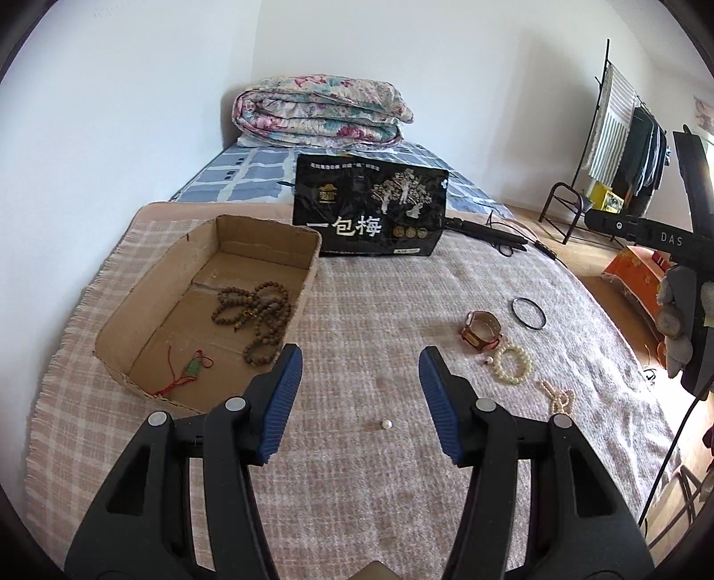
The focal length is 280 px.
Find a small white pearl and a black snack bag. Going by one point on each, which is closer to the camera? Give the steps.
Small white pearl: at (386, 425), depth ≈ 22.4 cm
Black snack bag: at (371, 214), depth ≈ 40.2 cm
Depths: 22.4 < 40.2
Closer: small white pearl
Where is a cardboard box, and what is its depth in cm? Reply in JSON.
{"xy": [147, 286], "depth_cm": 23.6}
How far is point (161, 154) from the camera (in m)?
0.48
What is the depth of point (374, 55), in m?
1.15
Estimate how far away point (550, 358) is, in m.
0.31
